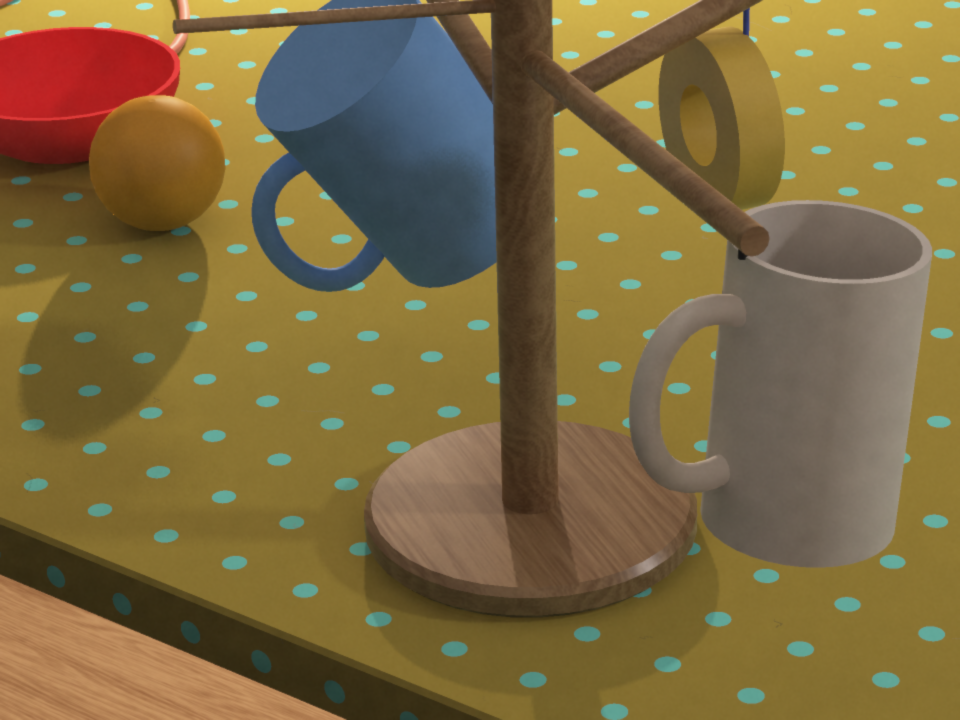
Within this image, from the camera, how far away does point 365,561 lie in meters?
1.12

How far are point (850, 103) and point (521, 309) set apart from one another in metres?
0.48

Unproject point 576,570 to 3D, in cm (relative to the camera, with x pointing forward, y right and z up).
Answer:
(108.6, 3.7, -8.1)

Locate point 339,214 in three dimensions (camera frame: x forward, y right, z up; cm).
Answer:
(140.2, -7.0, 7.3)

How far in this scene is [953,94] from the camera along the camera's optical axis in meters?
1.51

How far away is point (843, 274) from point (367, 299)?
41.6cm

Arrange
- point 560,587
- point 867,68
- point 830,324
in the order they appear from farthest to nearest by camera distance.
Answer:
point 867,68 > point 560,587 > point 830,324

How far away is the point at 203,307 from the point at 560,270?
17.1cm

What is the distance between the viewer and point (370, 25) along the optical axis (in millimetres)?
1144

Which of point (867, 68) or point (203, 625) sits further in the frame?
point (867, 68)

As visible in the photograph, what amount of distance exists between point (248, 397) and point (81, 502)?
10.7 cm

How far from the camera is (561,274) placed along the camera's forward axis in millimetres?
1338

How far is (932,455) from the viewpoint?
46.56 inches

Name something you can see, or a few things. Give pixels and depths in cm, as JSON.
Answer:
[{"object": "mug", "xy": [800, 385], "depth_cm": 89.5}]

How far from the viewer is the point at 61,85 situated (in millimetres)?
1521

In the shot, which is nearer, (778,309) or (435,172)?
(778,309)

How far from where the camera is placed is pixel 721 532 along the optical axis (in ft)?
3.07

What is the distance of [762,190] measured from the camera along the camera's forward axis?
1.07 metres
